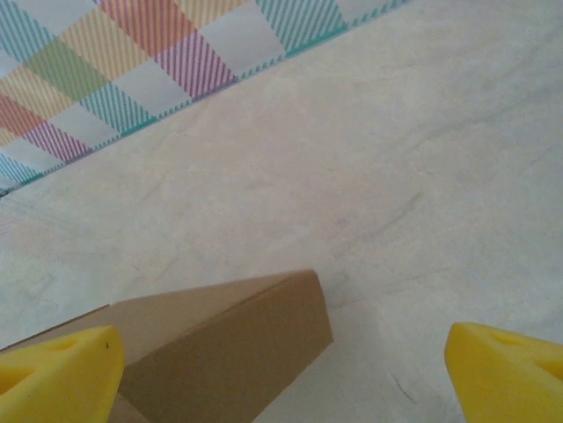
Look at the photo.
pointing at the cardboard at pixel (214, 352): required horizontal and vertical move The lateral and vertical move bringing the gripper in line with the cardboard at pixel (214, 352) is 0.031 meters left and 0.054 meters down.
